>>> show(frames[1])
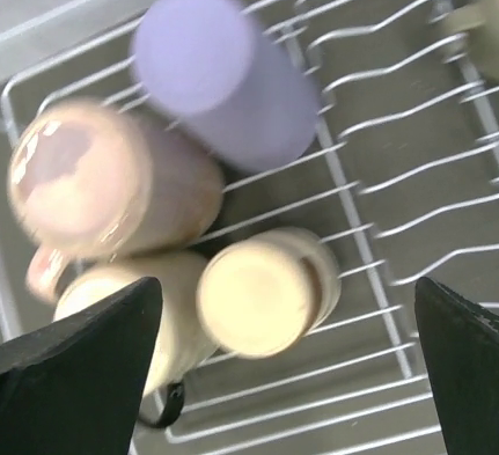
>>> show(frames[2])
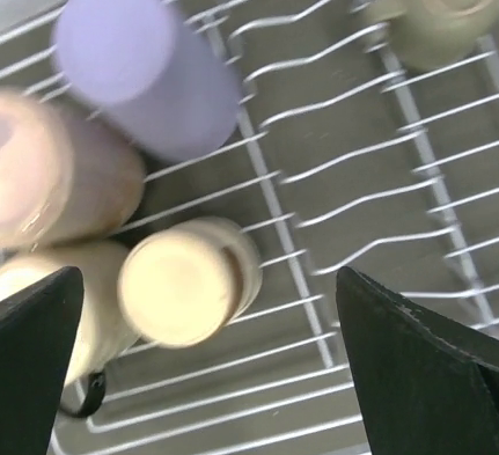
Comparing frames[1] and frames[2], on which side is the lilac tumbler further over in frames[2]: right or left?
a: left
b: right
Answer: a
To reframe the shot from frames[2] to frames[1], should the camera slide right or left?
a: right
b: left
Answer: b
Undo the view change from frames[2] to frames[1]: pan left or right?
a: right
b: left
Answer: a
